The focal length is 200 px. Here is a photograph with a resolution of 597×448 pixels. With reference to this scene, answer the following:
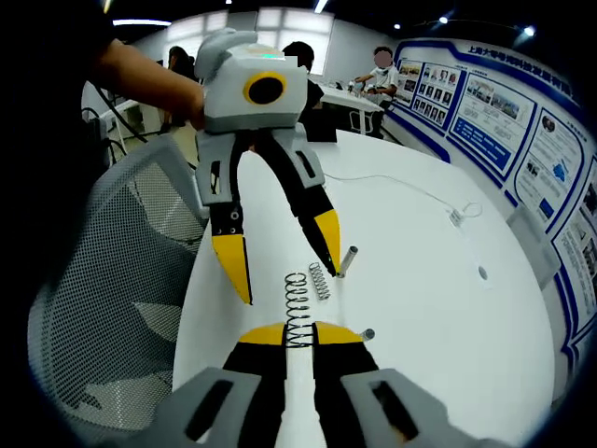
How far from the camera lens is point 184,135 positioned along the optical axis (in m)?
2.363

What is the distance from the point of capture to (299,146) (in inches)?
5.85

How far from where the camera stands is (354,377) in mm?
51

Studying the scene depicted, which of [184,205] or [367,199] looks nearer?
[184,205]

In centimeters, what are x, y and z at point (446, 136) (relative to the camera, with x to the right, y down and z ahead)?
(210.6, -137.9, 204.6)

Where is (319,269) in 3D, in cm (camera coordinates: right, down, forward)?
(2.4, 5.3, 27.0)

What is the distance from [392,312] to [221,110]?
30.1 cm

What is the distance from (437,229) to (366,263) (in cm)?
24.8

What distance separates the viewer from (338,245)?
0.481 feet

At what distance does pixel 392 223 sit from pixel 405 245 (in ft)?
0.185

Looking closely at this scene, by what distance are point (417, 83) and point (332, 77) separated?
6.310ft

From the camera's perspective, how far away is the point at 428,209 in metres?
0.443

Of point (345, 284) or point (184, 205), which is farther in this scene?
point (184, 205)

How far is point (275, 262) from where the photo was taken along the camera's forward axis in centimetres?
27.4

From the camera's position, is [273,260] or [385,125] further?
[385,125]

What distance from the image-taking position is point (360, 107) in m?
1.789

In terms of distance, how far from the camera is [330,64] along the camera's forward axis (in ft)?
10.353

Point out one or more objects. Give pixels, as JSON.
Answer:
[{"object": "spring", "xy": [297, 309]}]
